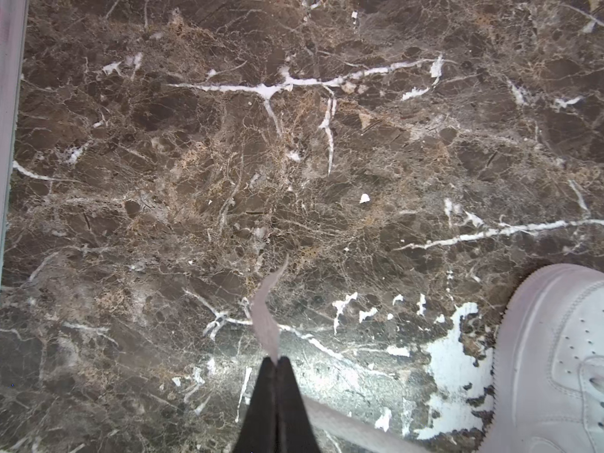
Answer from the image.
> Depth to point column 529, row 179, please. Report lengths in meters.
It's about 0.284 meters away.
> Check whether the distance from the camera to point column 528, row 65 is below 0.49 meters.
Yes.
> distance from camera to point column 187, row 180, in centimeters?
25.0 centimeters from the camera.
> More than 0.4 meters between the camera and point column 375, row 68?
No.
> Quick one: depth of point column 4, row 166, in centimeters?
Roughly 23.2 centimeters.
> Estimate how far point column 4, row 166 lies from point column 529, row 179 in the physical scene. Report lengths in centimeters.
Estimated: 54.5 centimeters.
